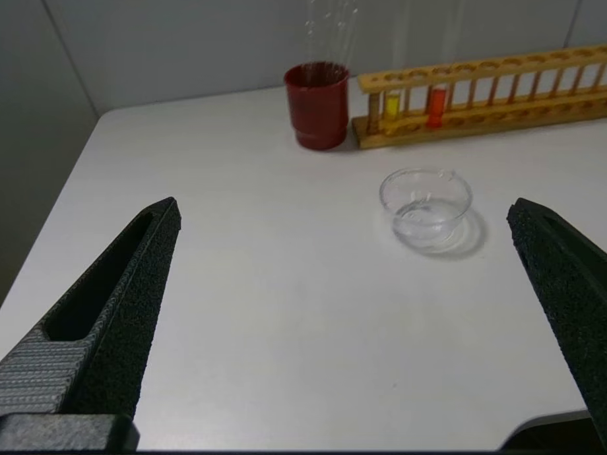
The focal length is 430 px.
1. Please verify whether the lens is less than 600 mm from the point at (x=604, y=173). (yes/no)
Yes
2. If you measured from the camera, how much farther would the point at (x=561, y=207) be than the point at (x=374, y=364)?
100 mm
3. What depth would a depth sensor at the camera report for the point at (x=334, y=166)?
528 mm
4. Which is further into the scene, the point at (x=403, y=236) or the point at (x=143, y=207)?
The point at (x=143, y=207)
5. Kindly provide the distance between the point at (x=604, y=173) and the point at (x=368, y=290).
310 mm
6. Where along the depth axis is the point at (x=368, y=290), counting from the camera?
386 mm
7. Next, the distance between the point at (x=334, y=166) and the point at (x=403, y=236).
144 mm
